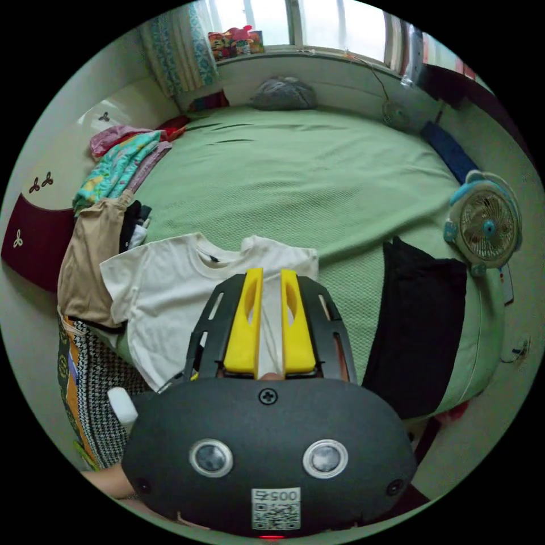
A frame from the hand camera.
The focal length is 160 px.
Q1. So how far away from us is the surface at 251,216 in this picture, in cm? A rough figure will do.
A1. 40 cm.

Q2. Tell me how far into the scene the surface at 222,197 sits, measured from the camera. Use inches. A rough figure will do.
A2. 17 in.

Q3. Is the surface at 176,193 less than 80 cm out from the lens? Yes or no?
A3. Yes.

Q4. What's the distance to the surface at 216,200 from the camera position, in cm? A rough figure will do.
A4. 44 cm.

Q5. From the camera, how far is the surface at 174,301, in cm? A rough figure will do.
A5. 35 cm.

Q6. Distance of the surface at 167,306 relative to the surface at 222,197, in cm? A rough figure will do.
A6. 35 cm.

